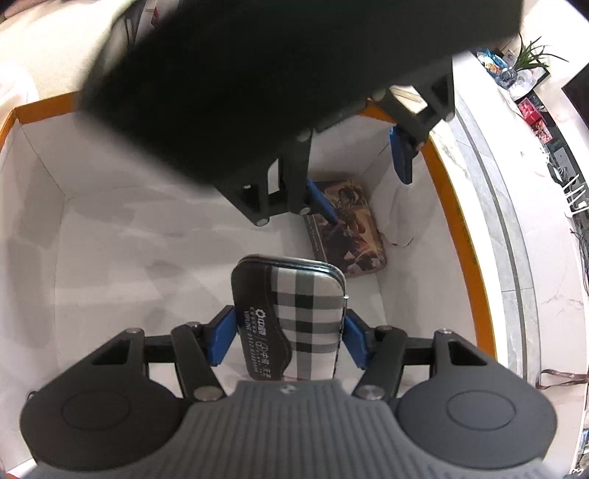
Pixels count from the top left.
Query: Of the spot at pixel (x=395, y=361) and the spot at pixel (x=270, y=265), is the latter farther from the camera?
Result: yes
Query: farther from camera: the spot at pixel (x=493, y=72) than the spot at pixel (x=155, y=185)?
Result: yes
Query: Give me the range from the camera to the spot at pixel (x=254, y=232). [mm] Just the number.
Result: 254
